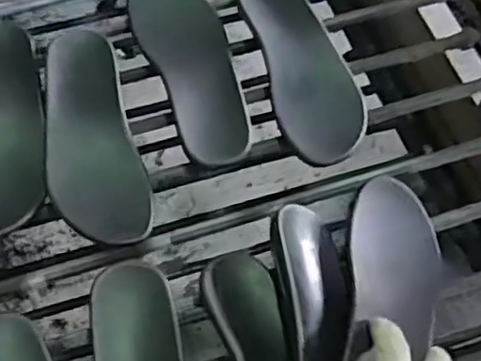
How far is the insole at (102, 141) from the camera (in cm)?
63.3
